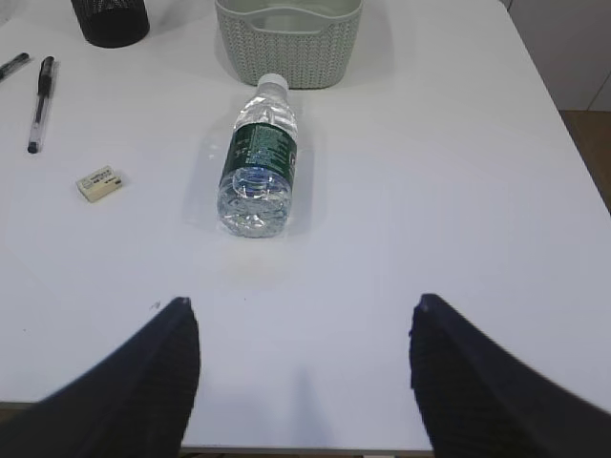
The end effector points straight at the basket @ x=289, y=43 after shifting 0.6 cm to the left and 3.2 cm up.
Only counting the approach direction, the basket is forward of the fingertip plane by 39.5 cm.
